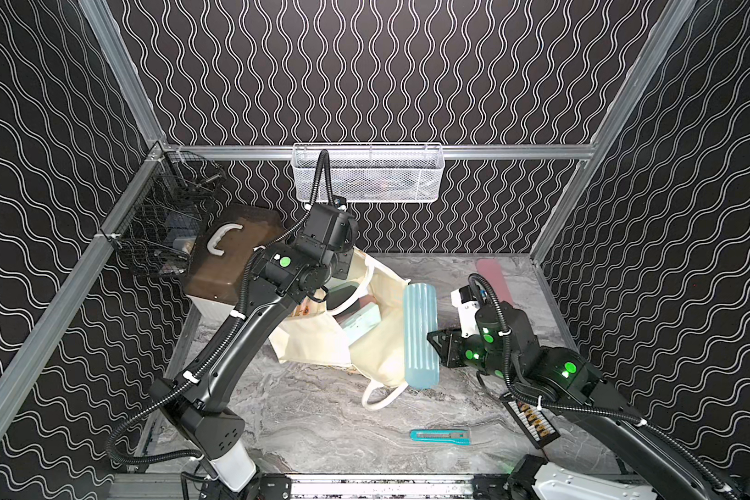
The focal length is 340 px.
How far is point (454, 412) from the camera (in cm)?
88.5
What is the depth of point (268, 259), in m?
0.480
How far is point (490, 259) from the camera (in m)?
1.217
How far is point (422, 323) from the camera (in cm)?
71.0
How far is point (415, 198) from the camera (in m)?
0.932
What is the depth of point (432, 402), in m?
0.896
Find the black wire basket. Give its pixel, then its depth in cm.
(179, 187), 100.4 cm
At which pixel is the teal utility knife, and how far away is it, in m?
(455, 436), 0.834 m
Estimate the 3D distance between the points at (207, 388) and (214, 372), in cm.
2.1
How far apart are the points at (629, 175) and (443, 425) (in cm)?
77.1
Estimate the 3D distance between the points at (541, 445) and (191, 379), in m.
0.795
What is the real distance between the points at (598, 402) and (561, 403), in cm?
4.2
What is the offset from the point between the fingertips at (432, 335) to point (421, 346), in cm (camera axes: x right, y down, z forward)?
-2.1, 2.4, 0.8
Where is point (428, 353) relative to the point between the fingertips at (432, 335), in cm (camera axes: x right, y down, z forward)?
-0.8, 3.7, -0.3
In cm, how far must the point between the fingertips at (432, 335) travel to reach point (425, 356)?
4.6
